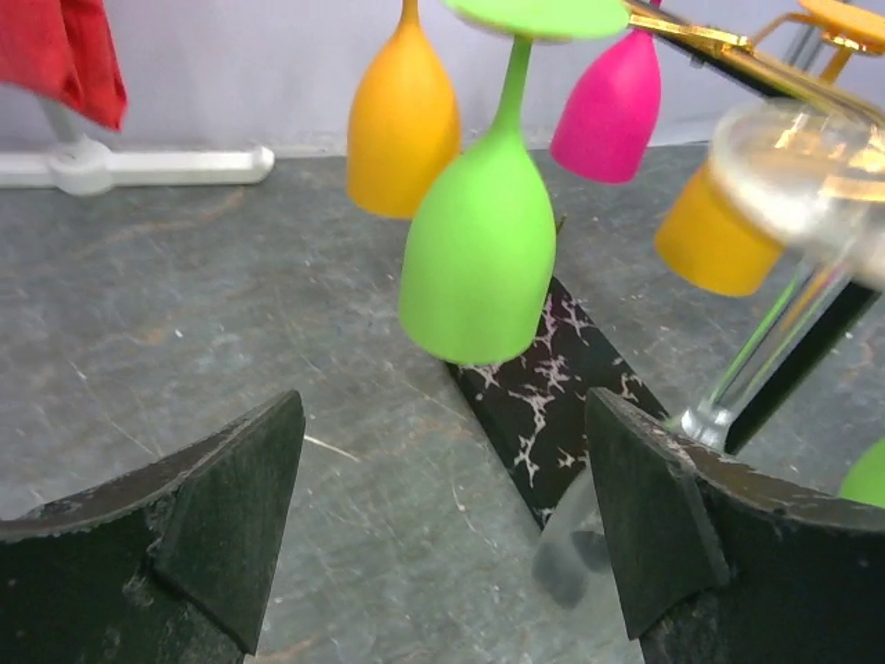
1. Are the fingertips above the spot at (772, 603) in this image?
yes
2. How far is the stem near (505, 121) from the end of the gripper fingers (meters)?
0.141 m
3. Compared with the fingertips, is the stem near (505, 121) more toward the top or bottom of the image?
top
